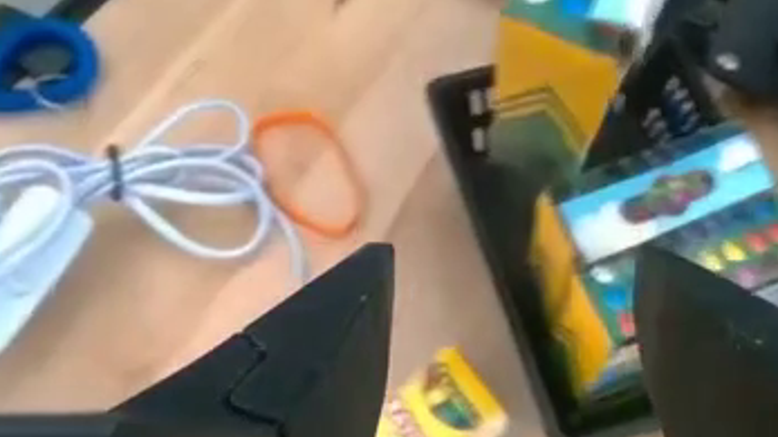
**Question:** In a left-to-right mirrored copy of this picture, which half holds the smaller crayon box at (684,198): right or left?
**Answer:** left

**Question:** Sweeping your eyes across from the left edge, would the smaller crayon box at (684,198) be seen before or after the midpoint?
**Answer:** after

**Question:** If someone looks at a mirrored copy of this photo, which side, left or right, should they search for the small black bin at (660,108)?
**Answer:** left

